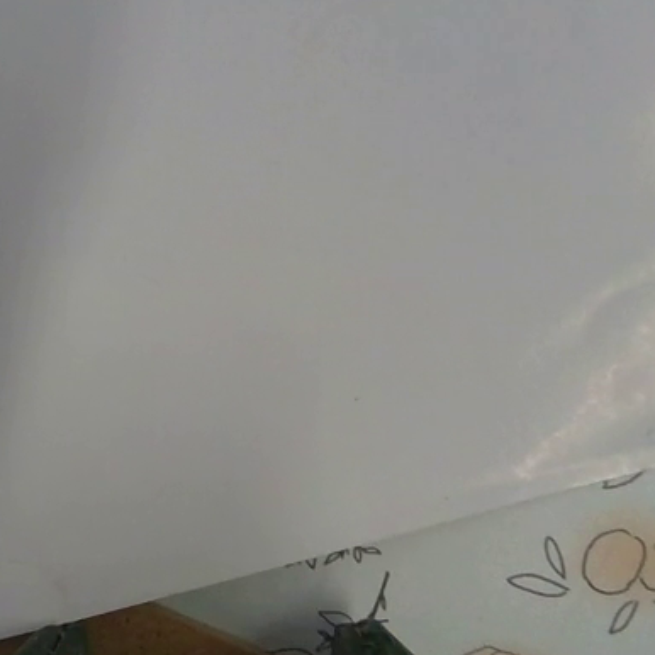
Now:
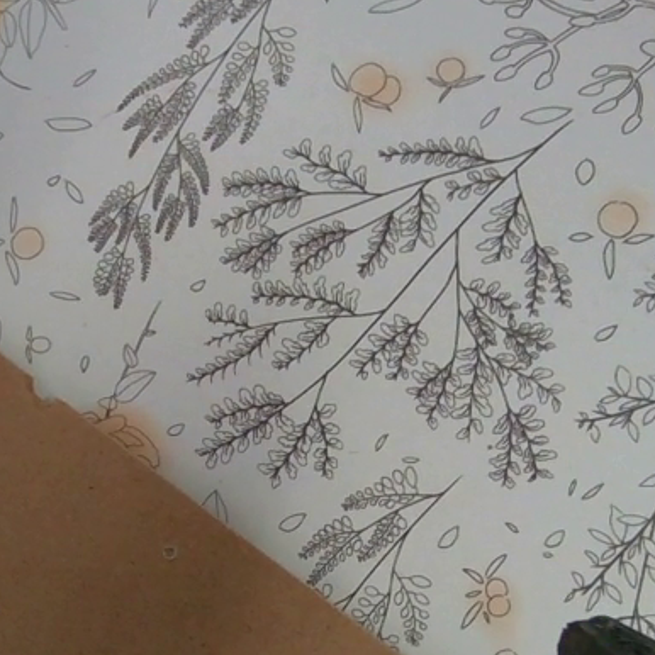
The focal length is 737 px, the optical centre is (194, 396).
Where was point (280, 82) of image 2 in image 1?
out of view
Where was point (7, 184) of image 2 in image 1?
out of view
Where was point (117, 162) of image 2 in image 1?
out of view
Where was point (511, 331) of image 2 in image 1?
out of view
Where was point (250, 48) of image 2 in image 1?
out of view
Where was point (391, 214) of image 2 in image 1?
out of view
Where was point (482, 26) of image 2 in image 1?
out of view
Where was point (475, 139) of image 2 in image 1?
out of view
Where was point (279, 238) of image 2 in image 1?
out of view
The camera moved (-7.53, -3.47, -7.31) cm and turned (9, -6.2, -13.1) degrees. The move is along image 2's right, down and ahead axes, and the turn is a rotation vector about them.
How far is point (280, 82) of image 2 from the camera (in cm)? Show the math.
Match in image 1: out of view, so can't triangulate
Depth ~ 19.1 cm
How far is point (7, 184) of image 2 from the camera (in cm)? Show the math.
Match in image 1: out of view, so can't triangulate
Depth ~ 20.2 cm
